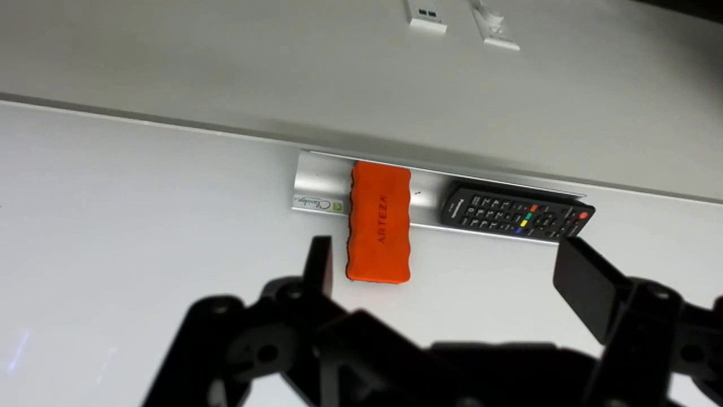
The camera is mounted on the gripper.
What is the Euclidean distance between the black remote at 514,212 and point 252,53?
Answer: About 406 millimeters
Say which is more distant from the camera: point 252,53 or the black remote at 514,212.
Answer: Point 252,53
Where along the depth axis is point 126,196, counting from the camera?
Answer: About 393 millimeters
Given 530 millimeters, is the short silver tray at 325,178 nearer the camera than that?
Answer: Yes
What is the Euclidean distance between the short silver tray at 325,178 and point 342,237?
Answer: About 62 millimeters
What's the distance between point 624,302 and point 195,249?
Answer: About 358 millimeters
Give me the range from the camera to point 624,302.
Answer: About 114 millimeters
